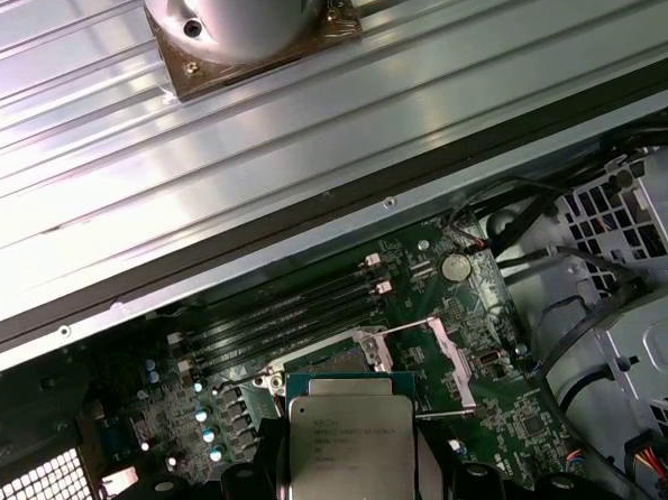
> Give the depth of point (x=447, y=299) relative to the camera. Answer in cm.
Around 32.0 centimetres
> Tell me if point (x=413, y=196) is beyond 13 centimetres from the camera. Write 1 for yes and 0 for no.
1
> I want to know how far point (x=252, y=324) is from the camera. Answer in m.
Around 0.316 metres
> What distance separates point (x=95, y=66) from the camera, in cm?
Around 34.0 centimetres
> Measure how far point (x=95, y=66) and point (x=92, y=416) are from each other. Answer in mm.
Around 259 millimetres
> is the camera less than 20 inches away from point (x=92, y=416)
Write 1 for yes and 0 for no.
1
